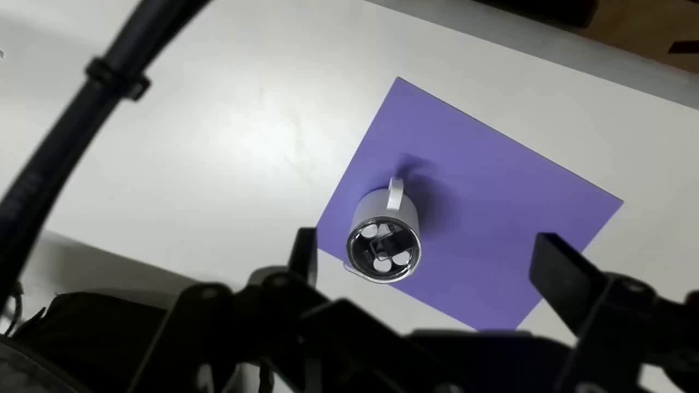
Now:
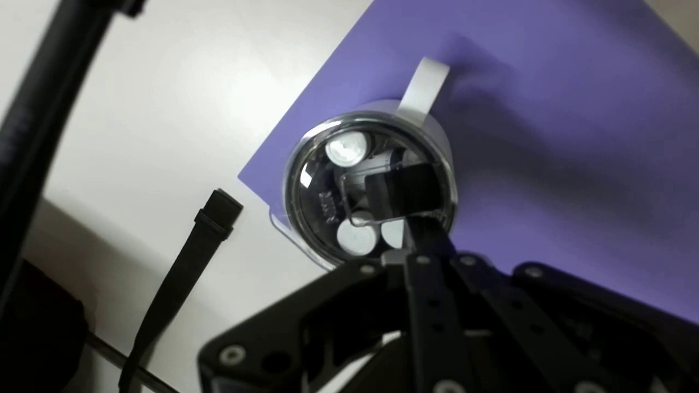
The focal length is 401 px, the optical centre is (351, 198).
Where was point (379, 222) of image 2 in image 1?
[390, 257]
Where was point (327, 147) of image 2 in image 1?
[361, 231]
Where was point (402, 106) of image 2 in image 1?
[388, 208]
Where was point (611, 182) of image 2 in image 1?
[497, 203]
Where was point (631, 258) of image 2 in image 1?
[518, 236]
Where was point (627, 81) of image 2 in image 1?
[489, 158]
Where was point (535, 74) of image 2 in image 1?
[447, 162]
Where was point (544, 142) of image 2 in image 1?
[460, 191]
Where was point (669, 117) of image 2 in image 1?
[514, 169]
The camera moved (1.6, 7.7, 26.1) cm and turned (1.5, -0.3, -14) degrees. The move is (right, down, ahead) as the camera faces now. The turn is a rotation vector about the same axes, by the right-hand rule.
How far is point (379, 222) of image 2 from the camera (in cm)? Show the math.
Same point in image 1: (390, 257)
Lens distortion: small
With the camera's turn undone = (390, 257) rotated by (-1.5, 0.3, 14) degrees = (375, 276)
Disparity in y = 276 - 222 = 54 px
Pixels from centre = 276 - 198 = 78 px
Depth = (focal length * move down - pixels from centre * move ahead) / disparity = (401 * 7.7 - 78 * 26.1) / 54 = (3087.7 - 2035.8) / 54 = 1051.9 / 54 = 19.5 cm
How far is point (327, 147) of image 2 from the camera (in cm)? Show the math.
Same point in image 1: (361, 231)
Lens distortion: small
With the camera's turn undone = (361, 231) rotated by (-1.5, 0.3, 14) degrees = (354, 243)
Disparity in y = 243 - 147 = 96 px
Pixels from centre = 243 - 198 = 45 px
Depth = (focal length * move down - pixels from centre * move ahead) / disparity = (401 * 7.7 - 45 * 26.1) / 96 = (3087.7 - 1174.5) / 96 = 1913.2 / 96 = 19.9 cm
